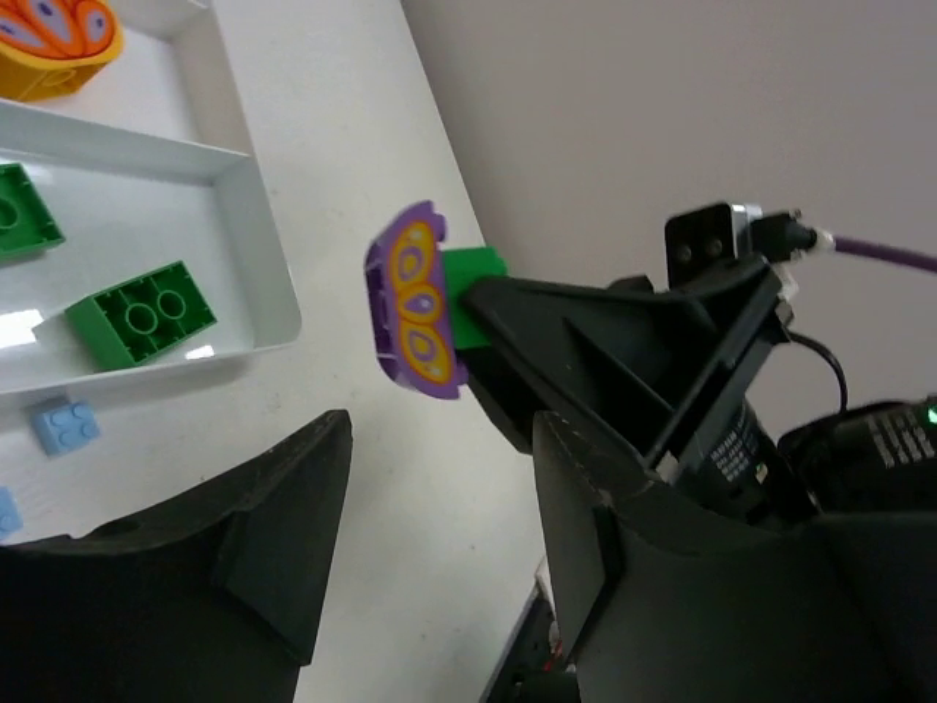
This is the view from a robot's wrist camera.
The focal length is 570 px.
Operator: If the robot turned its wrist camera as little as possible so that the white tray at pixel 138,201 ended up dead centre, would it turn right or left?
Robot: left
Operator: In a left-to-right scan of the image, is the green brick at pixel 135,321 met before or after the midpoint?
Robot: before
Operator: Is the green brick at pixel 135,321 closer to the image's right edge than to its left edge?
Robot: no
Operator: If this photo were rotated 360 degrees, which side would the white tray at pixel 138,201 be on, right or left?
Robot: left
